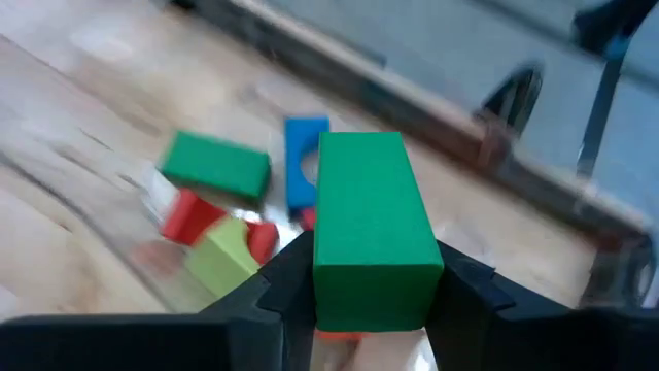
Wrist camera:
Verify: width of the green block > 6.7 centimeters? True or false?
False

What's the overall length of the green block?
It measures roughly 6.5 centimeters.

